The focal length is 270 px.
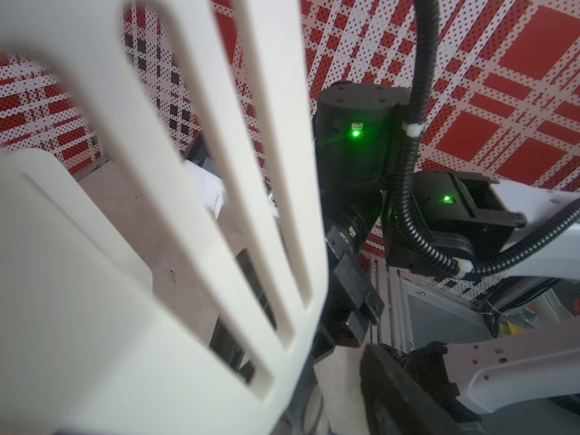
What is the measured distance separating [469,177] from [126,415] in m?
0.256

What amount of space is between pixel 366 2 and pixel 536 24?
0.229m

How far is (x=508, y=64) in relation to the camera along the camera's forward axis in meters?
0.431

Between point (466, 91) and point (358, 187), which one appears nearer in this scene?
point (358, 187)

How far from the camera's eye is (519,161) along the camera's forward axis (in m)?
0.511

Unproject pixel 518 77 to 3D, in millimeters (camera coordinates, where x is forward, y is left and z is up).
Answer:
(438, -340, 199)

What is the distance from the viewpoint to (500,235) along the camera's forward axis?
20.0cm

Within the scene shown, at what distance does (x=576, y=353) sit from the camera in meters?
0.305

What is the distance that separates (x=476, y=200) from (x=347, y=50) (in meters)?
0.352

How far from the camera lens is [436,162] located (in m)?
0.538

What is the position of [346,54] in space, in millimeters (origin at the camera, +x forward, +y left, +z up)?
(457, -93, 258)

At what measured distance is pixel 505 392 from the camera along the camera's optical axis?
0.339 metres

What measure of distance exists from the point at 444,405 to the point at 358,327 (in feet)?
0.990

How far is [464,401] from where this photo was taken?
35.4cm

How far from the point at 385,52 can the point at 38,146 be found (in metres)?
0.675

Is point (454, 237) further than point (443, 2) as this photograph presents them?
No

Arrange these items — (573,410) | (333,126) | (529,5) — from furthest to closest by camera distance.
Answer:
1. (573,410)
2. (529,5)
3. (333,126)

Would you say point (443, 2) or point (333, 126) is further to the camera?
point (443, 2)

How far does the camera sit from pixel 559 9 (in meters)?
0.387

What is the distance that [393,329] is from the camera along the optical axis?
1.932 ft

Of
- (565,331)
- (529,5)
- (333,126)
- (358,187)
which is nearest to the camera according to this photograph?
(333,126)

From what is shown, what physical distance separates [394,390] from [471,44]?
0.509m

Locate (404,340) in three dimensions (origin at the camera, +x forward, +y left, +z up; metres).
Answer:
(0.577, -0.227, -0.231)
